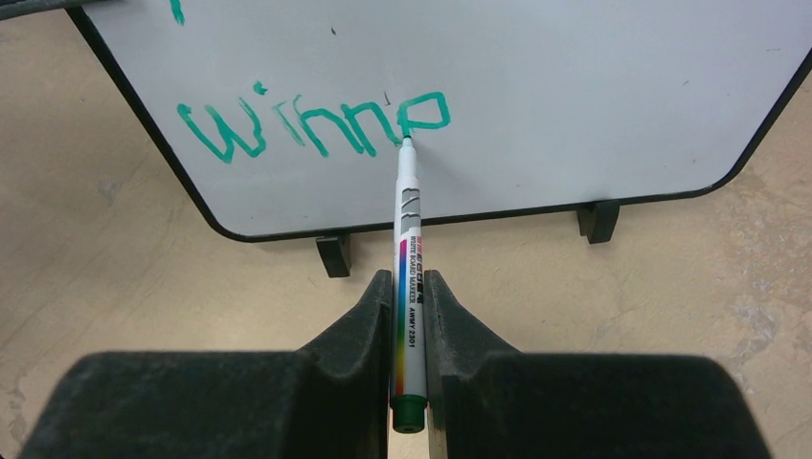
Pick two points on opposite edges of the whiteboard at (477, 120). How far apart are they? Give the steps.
Physical size ≈ 29.1 cm
Opposite edges: (142, 120), (771, 120)
Size in pixels = 771 − 142 = 629 px
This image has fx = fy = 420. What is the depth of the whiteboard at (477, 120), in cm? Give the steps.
Distance = focal length × physical size ÷ size in pixels = 420 × 29.1 ÷ 629 = 19.4 cm
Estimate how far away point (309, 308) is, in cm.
26.6
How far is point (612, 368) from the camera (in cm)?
3.4
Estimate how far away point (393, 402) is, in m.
0.104
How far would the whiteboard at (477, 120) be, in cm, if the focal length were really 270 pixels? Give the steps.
Distance = focal length × physical size ÷ size in pixels = 270 × 29.1 ÷ 629 = 12.5 cm
